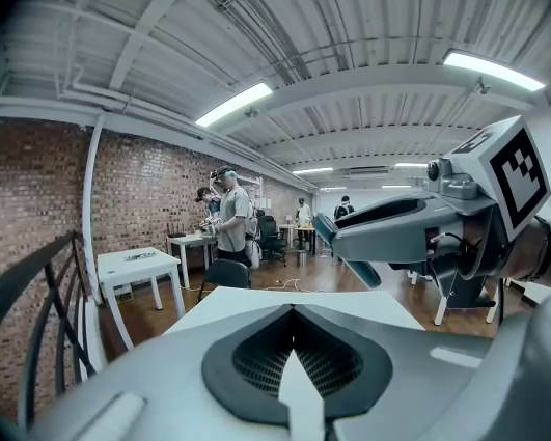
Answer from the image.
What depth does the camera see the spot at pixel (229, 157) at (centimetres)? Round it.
The spot at pixel (229, 157) sits about 352 cm away.

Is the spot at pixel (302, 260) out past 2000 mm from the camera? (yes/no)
Yes.

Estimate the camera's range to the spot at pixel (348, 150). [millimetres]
Approximately 4081 mm.

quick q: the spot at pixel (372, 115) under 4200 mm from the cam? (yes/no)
Yes.

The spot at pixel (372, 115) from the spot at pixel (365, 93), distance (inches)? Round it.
About 45 in.

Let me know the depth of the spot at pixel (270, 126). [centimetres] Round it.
Roughly 305 cm.

